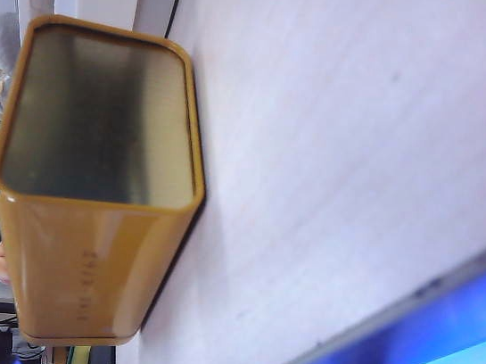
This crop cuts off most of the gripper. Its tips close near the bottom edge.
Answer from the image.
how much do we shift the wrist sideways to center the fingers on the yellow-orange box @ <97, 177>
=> 1.0in to the left.
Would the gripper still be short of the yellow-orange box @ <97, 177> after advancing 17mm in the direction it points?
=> Yes.
